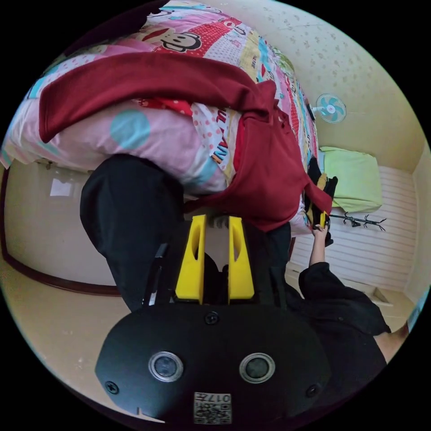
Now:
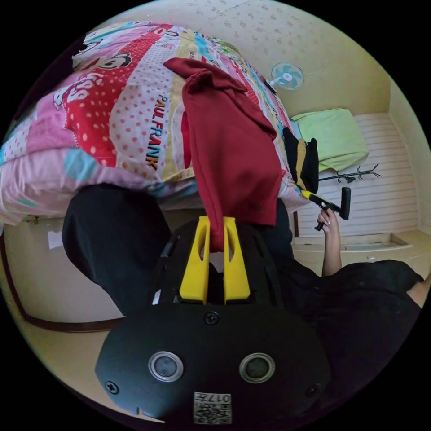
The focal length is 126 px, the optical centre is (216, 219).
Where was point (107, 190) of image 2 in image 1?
[146, 167]
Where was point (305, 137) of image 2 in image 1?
[327, 170]
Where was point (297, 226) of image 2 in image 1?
[292, 251]
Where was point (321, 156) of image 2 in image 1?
[336, 193]
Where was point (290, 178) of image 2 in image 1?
[303, 208]
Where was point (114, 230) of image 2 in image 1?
[146, 210]
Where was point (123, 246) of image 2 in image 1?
[151, 228]
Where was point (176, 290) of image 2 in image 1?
on the gripper
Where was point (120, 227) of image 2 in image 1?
[152, 209]
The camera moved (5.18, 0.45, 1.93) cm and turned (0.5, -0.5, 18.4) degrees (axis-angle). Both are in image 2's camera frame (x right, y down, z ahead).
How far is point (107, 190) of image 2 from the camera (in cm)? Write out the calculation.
Same point in image 1: (146, 167)
Lens distortion: too large to triangulate
Estimated depth ≈ 16.2 cm
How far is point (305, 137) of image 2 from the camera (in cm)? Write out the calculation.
Same point in image 1: (327, 170)
Lens distortion: too large to triangulate
Estimated depth ≈ 156.3 cm
